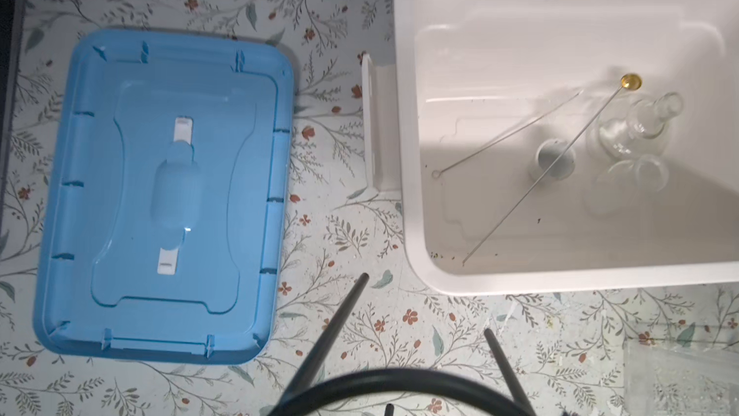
If the blue lid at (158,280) were shoved to the right across the picture, would it head toward the middle or the edge?
the middle
If a pan meant to centre the blue lid went the wrong way, which edge of the view would the blue lid drift toward, right or left?
left
